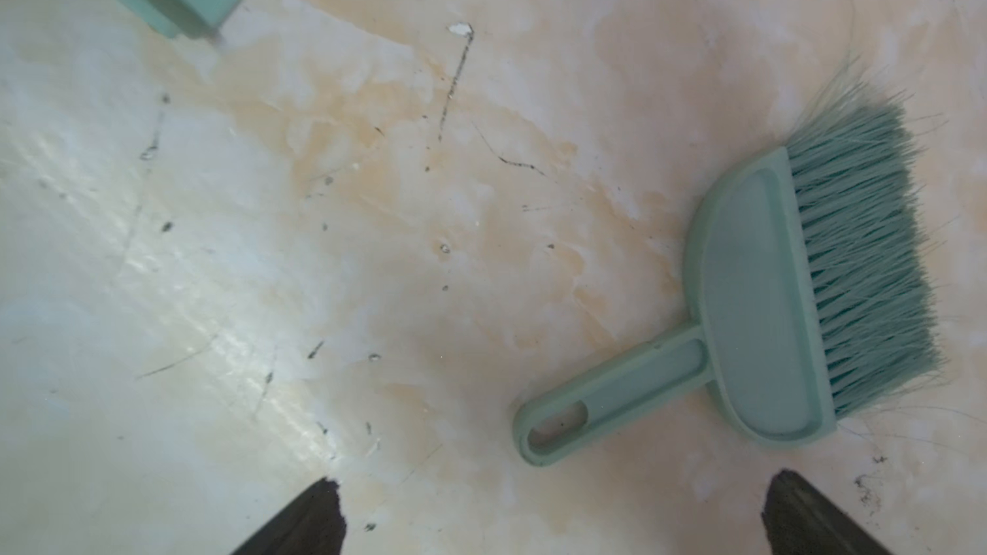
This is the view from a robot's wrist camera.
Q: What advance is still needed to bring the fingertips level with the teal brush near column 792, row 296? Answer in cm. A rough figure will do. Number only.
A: 10
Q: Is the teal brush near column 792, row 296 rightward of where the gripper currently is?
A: yep
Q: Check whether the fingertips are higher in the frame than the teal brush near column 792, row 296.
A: nope
